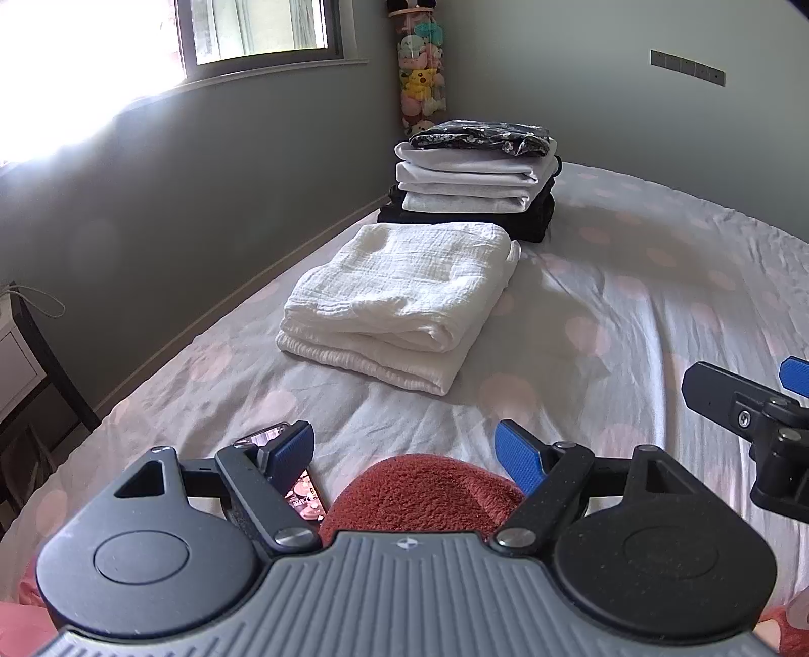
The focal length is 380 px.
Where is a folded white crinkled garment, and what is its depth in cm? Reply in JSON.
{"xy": [404, 297], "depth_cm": 41.4}
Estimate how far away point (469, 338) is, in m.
0.45
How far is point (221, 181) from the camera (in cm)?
117.2
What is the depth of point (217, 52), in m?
1.03
